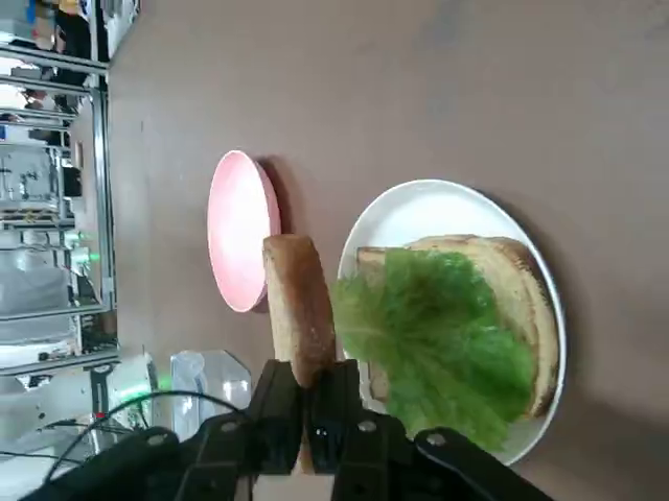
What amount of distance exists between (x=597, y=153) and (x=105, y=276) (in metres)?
2.521

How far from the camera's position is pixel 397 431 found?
0.104m

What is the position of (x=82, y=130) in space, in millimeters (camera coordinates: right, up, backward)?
(-1776, 862, -2783)

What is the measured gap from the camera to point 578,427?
0.203 metres

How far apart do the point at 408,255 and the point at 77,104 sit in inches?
136.87

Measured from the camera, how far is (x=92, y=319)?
4.896 metres

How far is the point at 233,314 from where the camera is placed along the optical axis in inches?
23.36

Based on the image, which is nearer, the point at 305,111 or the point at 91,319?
the point at 305,111

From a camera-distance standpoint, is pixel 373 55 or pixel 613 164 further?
pixel 373 55

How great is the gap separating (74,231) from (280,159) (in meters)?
3.752

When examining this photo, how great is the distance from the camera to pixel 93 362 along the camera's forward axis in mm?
1671

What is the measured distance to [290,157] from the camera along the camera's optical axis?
1.414ft

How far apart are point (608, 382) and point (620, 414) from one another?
15 mm

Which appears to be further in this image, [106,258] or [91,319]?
[91,319]

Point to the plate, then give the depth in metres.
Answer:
(419, 204), 0.274 metres

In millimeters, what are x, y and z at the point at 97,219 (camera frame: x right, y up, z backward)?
(-1329, 195, -2224)

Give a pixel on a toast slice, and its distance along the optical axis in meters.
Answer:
[513,303], 0.204 meters

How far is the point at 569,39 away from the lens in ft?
0.646

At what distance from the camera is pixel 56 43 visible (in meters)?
2.104
